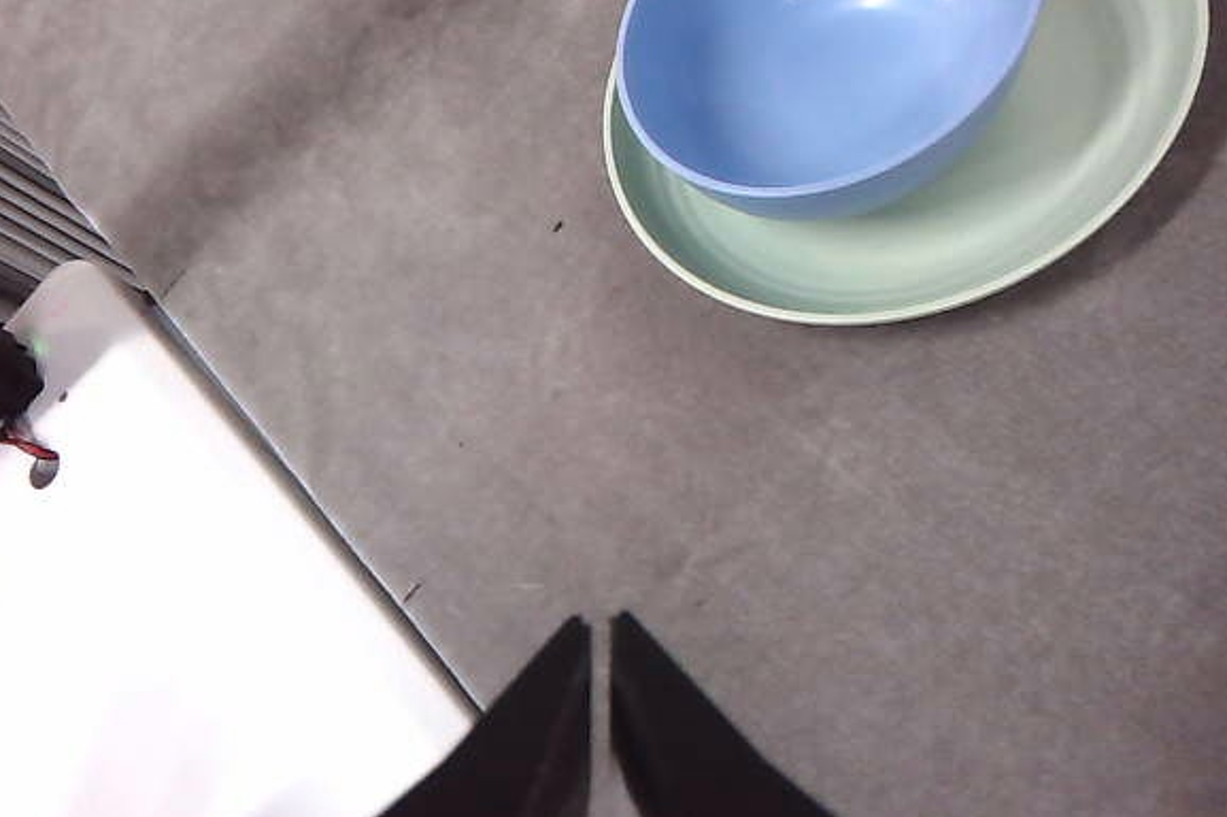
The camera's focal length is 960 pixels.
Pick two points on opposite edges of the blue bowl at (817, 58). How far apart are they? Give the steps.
Actual size ~ 13.4 cm
Edge pixels: (619, 63), (1017, 63)
Size in the image = 1017 - 619 = 398 px
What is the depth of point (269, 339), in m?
0.440
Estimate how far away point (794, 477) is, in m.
0.322
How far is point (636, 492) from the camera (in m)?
0.344
